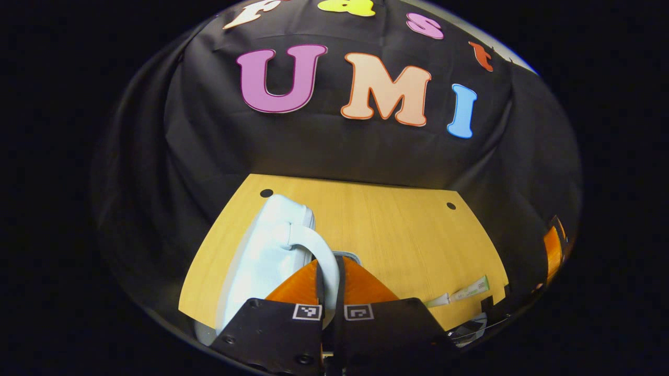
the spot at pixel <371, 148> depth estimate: 61.2 cm
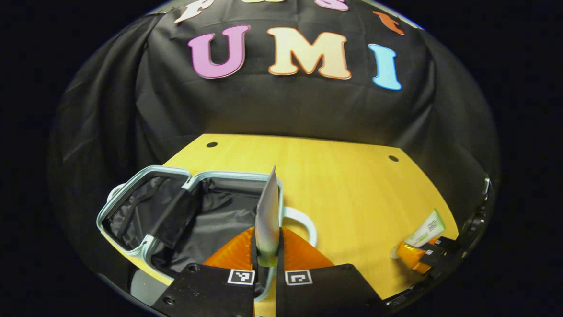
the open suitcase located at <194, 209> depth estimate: 28.8 cm
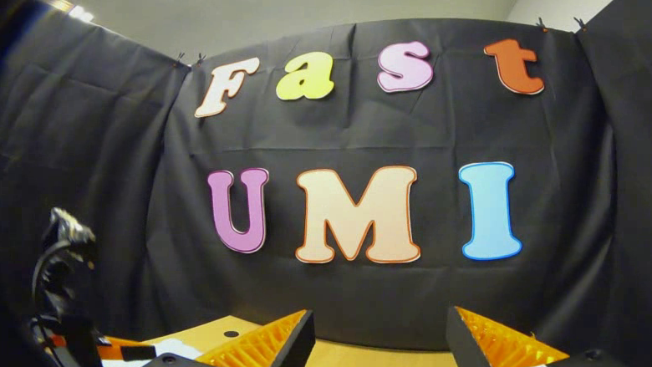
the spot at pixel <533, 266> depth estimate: 55.5 cm
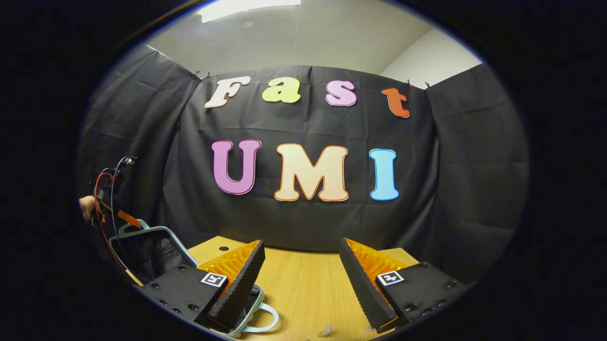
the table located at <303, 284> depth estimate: 44.2 cm
